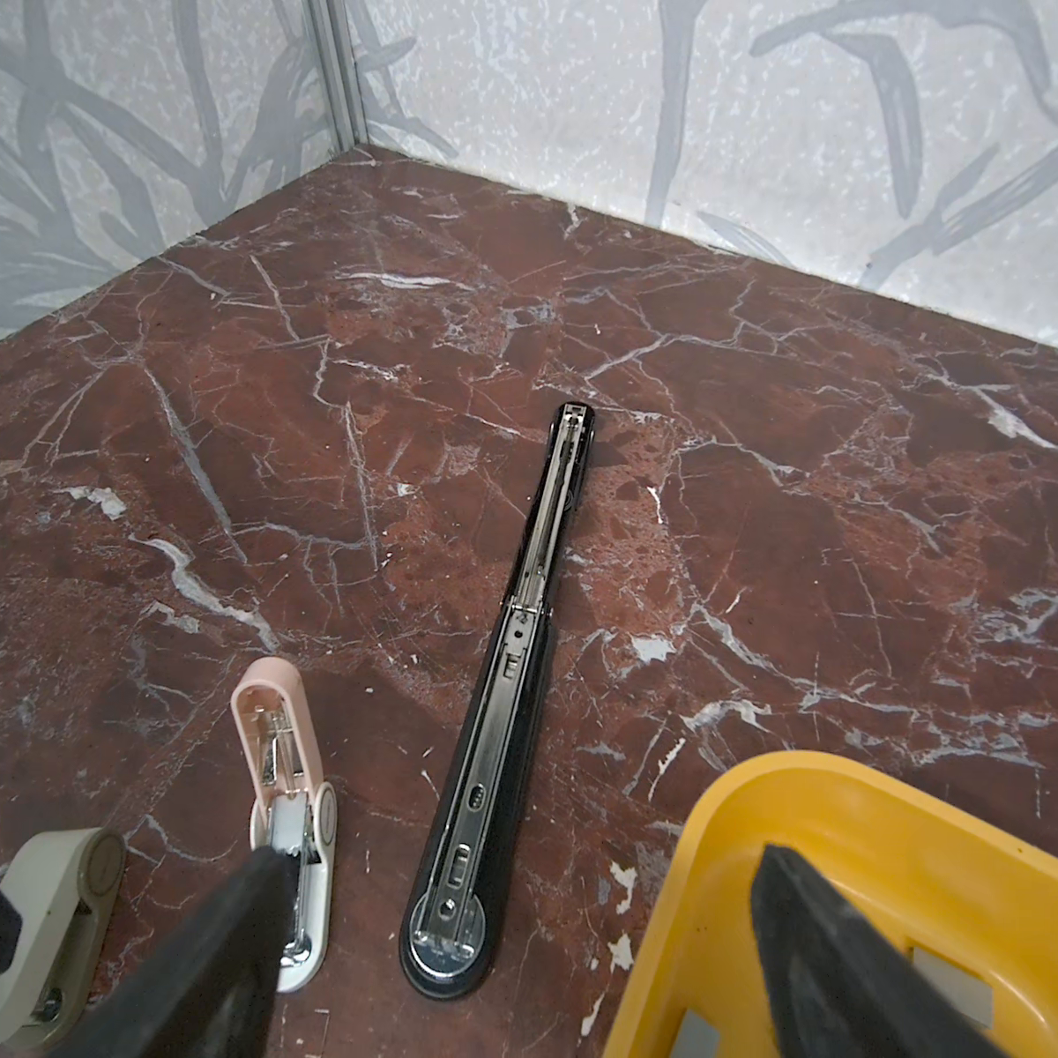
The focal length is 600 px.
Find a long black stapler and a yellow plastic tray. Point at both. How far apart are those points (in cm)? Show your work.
Long black stapler: at (497, 732), depth ≈ 25.1 cm
Yellow plastic tray: at (876, 786), depth ≈ 19.9 cm
Difference across the image ≈ 12.8 cm
Depth difference = 25.1 − 19.9 = 5.2 cm
Straight-line distance = √(difference across the image² + depth difference²) = √(12.8² + 5.2²) = 13.8 cm
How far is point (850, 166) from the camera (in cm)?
47.3
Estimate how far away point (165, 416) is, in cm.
41.4
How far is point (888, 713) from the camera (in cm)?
28.0
